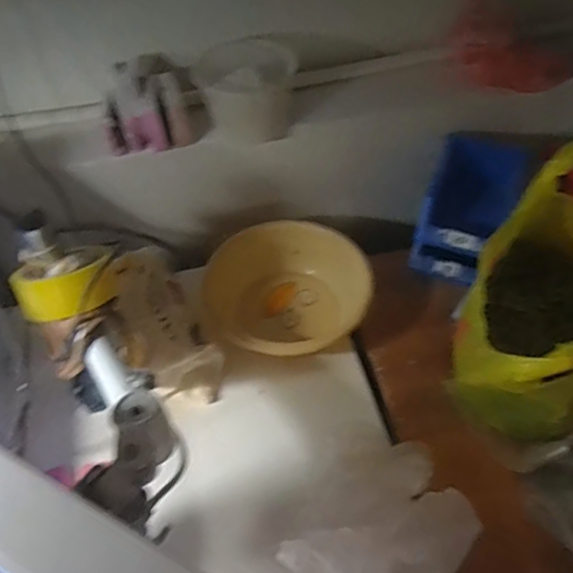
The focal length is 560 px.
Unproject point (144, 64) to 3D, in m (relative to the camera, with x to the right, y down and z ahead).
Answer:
(-0.203, -0.317, 0.796)

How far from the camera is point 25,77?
2.460ft

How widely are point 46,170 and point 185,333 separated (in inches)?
11.33

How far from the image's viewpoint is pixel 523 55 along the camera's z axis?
2.698 ft

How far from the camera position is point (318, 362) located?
76.9cm

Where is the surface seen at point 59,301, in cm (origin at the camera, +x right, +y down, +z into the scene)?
(-23.0, 1.5, 56.6)

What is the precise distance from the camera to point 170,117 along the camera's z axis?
731 millimetres

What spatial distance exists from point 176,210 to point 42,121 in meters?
0.218

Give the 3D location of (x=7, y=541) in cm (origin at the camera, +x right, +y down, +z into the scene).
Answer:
(-23.9, 21.9, 47.8)

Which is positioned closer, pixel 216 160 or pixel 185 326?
pixel 185 326

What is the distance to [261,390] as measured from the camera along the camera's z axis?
0.743 meters

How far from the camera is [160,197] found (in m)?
0.829

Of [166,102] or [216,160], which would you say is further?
[216,160]

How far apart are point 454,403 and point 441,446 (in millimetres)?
58

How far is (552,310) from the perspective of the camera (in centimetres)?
68.6

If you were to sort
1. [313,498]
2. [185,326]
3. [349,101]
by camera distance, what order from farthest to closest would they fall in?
[349,101]
[185,326]
[313,498]

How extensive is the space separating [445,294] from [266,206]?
0.309 meters

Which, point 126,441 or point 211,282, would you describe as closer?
point 126,441

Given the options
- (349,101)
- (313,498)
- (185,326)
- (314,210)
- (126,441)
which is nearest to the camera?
(126,441)

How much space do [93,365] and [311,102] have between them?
469 mm

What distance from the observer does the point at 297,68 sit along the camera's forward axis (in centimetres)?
72.6

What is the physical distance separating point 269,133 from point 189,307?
0.880ft

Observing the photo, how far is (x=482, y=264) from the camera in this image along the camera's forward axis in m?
0.603
